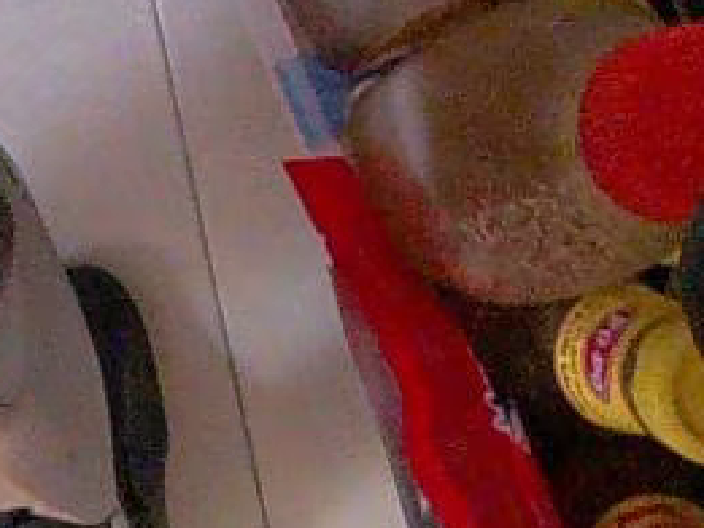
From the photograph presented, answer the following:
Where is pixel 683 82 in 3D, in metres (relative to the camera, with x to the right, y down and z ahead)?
(0.051, -0.029, 0.173)

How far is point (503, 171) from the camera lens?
20.6 cm

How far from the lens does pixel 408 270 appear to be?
23.4 cm

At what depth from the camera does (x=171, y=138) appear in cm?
58.6

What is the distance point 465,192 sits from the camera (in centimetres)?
21.3

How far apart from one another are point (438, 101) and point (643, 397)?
0.07 m

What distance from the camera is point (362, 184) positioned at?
0.24 m

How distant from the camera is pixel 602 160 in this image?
0.576ft

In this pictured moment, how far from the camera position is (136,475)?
537 millimetres

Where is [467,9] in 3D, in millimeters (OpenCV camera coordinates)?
(23, -51, 217)

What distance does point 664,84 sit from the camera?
0.568 feet

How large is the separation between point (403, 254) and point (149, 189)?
1.232 ft

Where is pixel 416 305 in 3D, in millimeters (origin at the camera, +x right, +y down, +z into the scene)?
(13, 8, 232)

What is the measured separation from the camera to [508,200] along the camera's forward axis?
20.7 cm

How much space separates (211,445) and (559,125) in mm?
436
